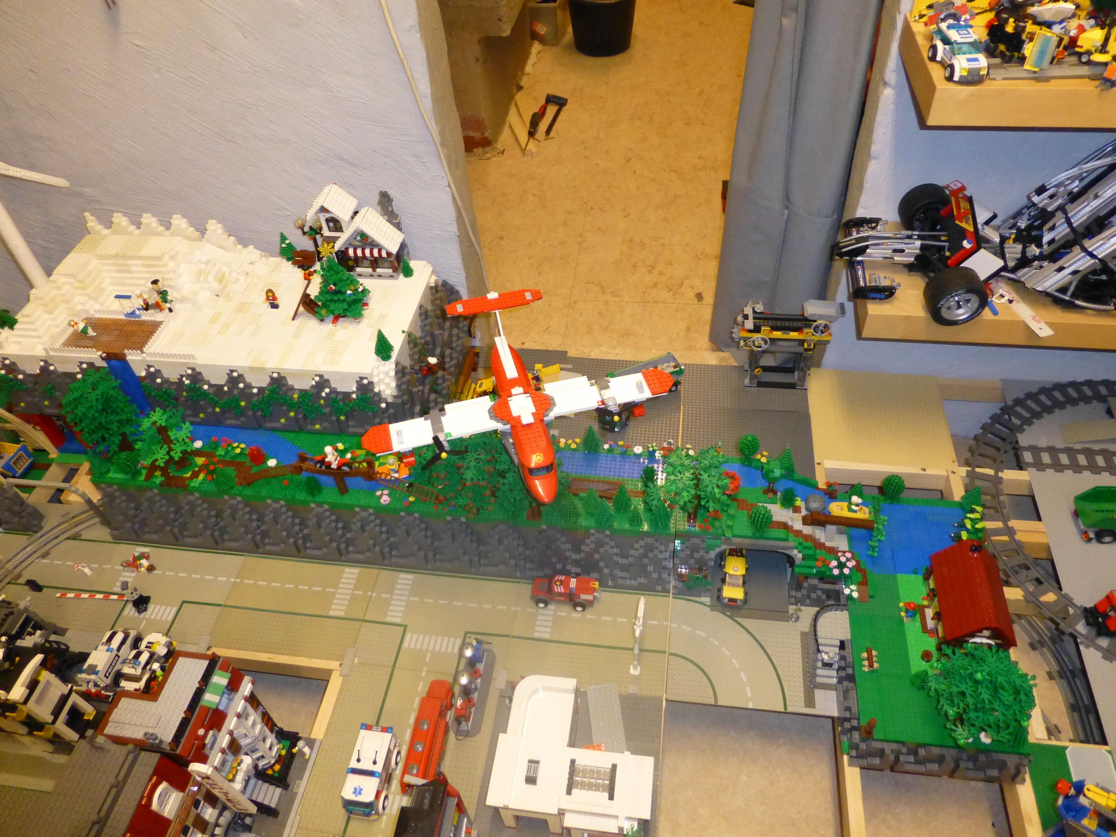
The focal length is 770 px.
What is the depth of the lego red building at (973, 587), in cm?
116.8
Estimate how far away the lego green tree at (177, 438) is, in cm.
132.2
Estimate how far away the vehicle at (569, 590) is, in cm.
130.8
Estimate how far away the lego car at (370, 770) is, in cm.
111.4
